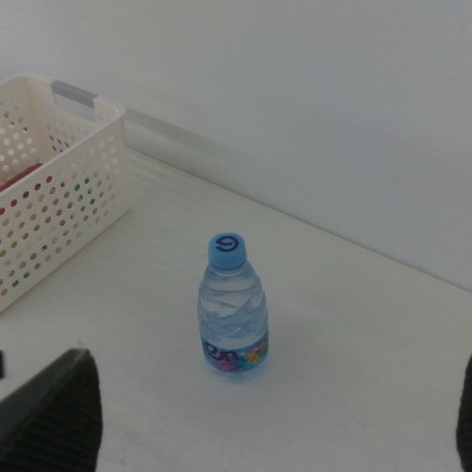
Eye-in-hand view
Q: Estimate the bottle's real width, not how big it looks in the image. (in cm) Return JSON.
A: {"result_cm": 5.9}
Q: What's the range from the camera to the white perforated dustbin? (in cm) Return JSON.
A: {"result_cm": 60.8}
